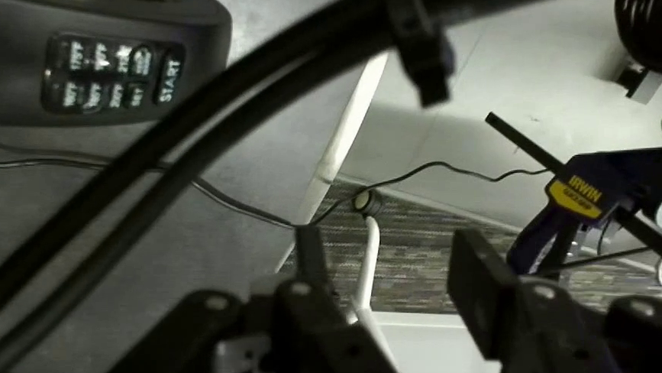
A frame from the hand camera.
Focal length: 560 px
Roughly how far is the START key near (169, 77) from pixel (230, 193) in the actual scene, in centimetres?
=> ~27.3 centimetres
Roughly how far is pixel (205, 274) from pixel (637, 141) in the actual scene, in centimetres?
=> ~162.2 centimetres
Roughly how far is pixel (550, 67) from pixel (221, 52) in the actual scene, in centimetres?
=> ~147.7 centimetres
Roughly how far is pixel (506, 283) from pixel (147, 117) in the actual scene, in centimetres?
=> ~13.2 centimetres
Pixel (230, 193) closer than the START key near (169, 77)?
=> No
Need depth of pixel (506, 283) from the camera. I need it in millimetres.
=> Its depth is about 136 millimetres.
